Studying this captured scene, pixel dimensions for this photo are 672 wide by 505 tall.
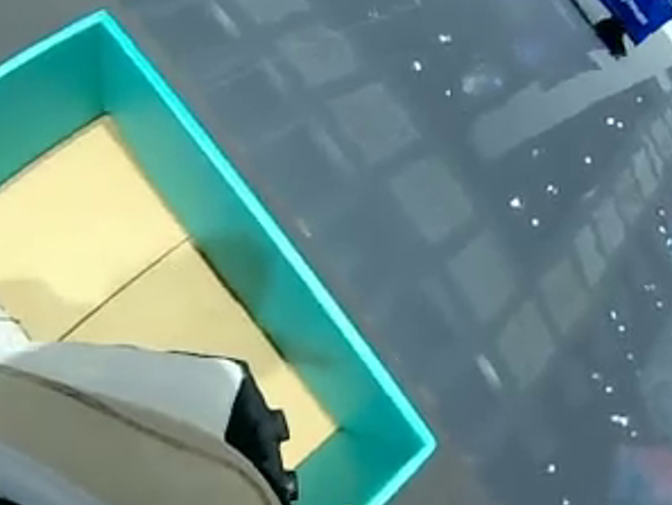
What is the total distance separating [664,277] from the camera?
730 mm

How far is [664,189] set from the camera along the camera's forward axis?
0.795 meters

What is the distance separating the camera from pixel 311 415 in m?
0.401

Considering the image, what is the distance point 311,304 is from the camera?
0.295 meters

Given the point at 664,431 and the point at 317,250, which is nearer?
the point at 317,250

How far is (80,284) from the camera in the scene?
34.8 centimetres

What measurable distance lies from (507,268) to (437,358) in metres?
0.152

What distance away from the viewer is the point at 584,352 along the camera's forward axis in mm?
583

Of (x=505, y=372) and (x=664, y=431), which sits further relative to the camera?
(x=664, y=431)

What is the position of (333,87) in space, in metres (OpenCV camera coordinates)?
(0.000, -0.181, 0.502)

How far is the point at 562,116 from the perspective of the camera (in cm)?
67.5

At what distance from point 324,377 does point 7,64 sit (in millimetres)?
318

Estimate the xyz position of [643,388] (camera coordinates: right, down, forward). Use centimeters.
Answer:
(50.3, 19.3, 63.9)

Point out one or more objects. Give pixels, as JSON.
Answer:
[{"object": "shoe", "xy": [21, 499]}]

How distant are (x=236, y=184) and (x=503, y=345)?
0.375m

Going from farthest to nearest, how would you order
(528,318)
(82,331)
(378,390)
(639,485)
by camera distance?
(639,485)
(528,318)
(82,331)
(378,390)

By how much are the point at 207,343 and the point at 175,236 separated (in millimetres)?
93

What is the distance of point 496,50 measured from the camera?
644 millimetres
